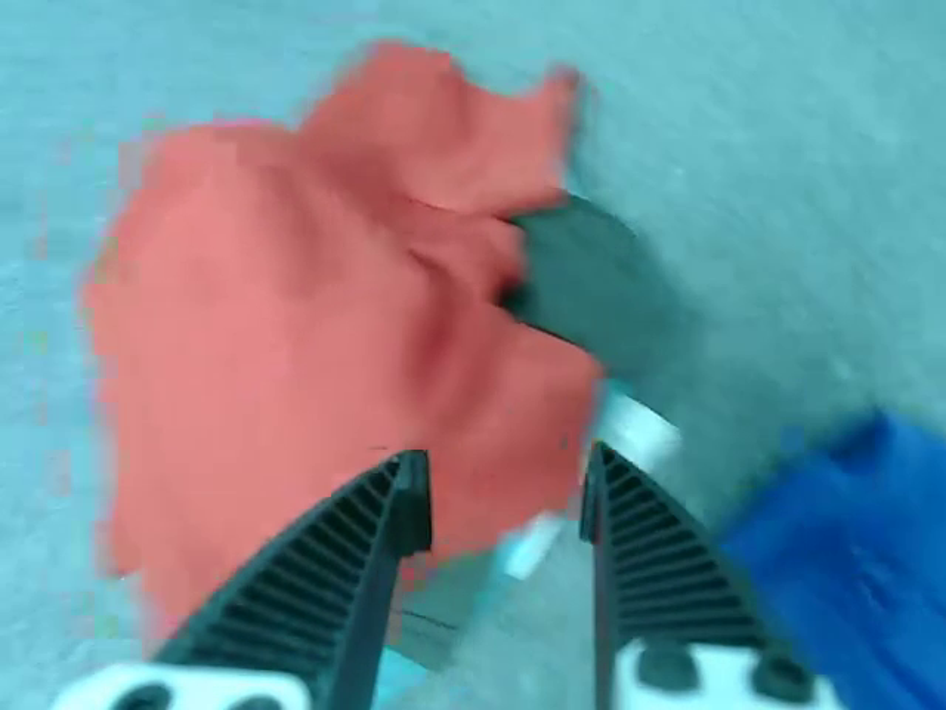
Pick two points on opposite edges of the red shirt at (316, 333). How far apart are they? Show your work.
Real size ≈ 14.0 cm
Edge pixels: (98, 356), (507, 314)
Size in pixels = √((507 − 98)² + (356 − 314)²) = 411 px
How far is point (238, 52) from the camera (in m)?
0.330
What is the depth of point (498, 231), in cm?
24.4
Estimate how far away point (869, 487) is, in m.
0.260
